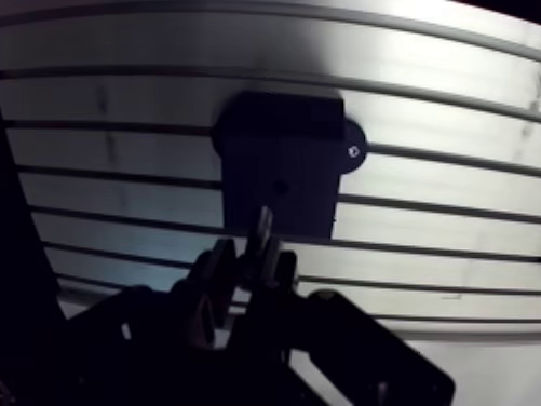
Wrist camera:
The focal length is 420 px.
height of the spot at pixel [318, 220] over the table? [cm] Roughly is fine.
7

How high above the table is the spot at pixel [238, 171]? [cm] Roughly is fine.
7

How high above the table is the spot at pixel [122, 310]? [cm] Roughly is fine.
21

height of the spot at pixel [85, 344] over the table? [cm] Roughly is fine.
23

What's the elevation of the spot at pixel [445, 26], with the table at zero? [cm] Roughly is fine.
0

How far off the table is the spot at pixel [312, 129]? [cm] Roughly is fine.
6

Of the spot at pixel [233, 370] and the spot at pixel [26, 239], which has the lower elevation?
spot at pixel [26, 239]

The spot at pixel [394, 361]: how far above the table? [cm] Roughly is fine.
23

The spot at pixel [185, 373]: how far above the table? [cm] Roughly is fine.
24

